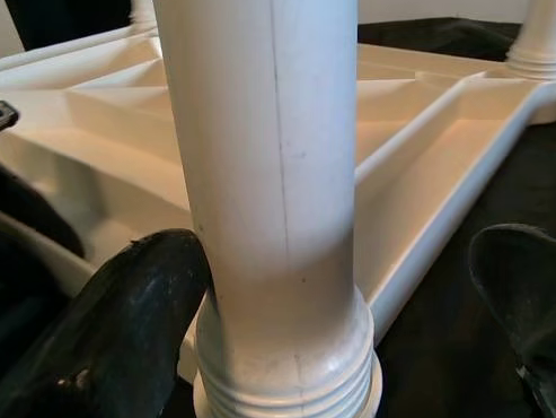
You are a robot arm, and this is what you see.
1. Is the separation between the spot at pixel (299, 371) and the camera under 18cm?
yes
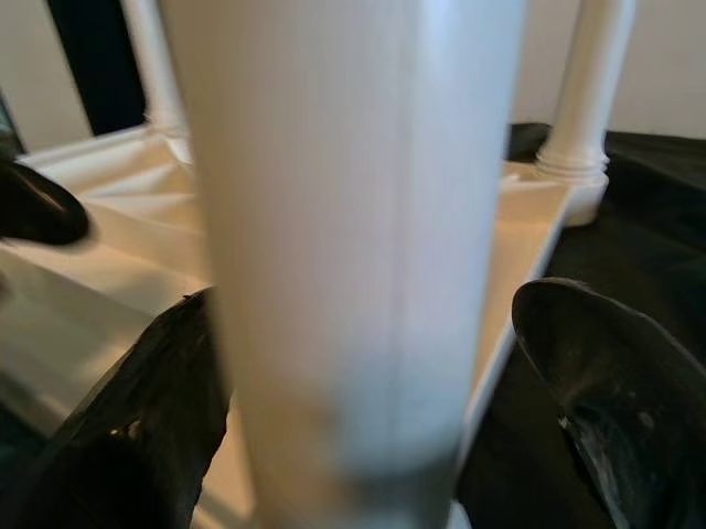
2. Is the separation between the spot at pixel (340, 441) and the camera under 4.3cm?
no
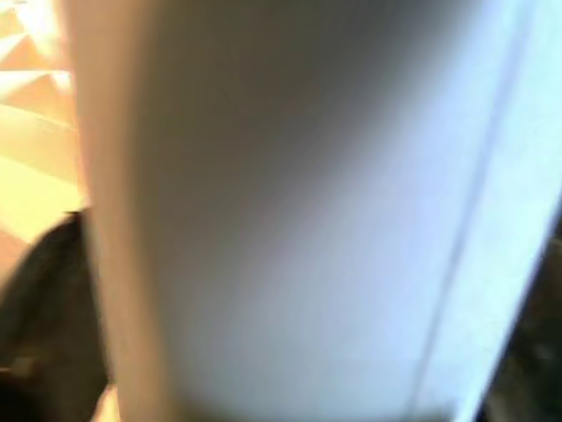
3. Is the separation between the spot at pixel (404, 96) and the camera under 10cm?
yes
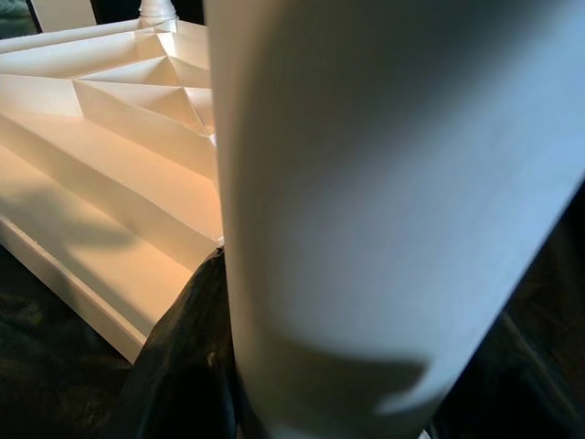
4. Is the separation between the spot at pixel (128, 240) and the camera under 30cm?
yes
